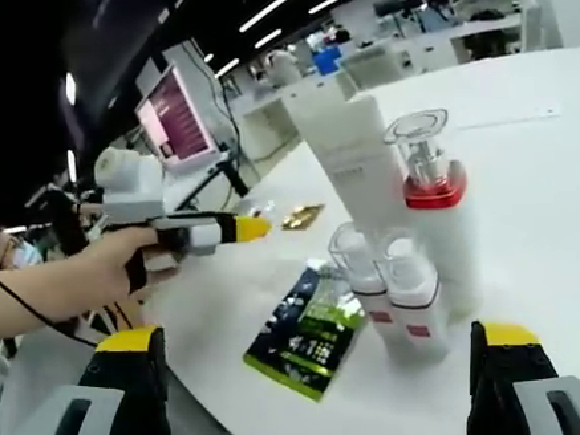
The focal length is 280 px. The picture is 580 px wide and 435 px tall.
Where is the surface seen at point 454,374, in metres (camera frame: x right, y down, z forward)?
(0.122, 0.123, 0.164)

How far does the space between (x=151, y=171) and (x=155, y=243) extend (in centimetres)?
7.4

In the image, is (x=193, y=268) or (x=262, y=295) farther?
(x=193, y=268)

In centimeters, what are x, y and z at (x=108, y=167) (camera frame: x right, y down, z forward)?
(-17.7, -4.5, 22.8)

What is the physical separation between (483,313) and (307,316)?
0.599ft

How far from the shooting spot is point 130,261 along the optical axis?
259 millimetres

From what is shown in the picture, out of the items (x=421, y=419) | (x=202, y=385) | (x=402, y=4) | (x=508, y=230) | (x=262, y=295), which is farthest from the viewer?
(x=402, y=4)

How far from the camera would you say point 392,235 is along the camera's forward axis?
15.1cm

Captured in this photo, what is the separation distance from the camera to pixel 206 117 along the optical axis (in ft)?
1.918

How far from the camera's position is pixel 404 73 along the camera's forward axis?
178.4 cm

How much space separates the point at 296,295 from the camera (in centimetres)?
33.6

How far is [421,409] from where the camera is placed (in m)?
0.157

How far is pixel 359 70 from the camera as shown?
1.898 m

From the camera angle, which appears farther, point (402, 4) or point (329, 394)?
point (402, 4)

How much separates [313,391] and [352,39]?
19.524 feet

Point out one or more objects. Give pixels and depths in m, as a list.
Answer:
- white pump bottle [434, 210]: 0.151 m
- tall white tube [348, 150]: 0.180 m

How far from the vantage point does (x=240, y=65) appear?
4.733 metres

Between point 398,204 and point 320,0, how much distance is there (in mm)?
6009
